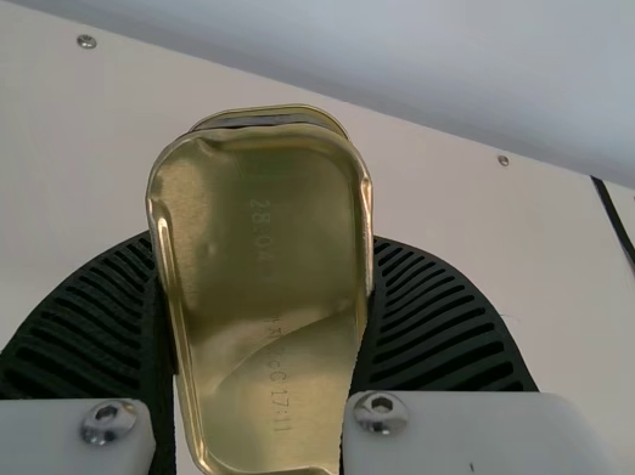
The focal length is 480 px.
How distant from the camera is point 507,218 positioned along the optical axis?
0.499 metres

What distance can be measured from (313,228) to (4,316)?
23.1 cm

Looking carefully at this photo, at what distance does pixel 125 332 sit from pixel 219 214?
3.0 centimetres

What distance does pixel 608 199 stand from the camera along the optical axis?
61.3cm

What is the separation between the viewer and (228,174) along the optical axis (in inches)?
3.86

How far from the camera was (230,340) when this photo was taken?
0.108 m

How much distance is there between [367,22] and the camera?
44.2 cm

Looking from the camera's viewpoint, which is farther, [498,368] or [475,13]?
[475,13]

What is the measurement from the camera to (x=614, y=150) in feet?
2.088

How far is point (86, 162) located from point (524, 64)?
1.437ft

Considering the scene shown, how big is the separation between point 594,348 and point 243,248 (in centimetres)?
47.4

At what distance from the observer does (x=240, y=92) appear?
0.410 meters

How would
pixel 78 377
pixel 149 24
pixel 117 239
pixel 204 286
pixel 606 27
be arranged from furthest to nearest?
pixel 606 27, pixel 149 24, pixel 117 239, pixel 204 286, pixel 78 377

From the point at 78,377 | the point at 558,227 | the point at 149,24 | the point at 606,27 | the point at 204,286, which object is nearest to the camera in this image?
the point at 78,377

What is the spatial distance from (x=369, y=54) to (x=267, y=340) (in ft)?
1.395

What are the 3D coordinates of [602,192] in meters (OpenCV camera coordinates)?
(0.369, -0.058, 0.616)

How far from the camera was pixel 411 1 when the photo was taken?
427mm

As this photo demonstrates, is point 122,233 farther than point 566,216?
No

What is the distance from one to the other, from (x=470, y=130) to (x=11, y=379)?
1.885 feet

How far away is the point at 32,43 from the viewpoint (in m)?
0.338

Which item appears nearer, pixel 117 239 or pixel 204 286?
pixel 204 286

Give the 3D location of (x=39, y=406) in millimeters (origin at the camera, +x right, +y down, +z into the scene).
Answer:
(-40, 24, 67)

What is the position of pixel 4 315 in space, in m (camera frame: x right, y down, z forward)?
(-0.170, 0.042, 0.253)
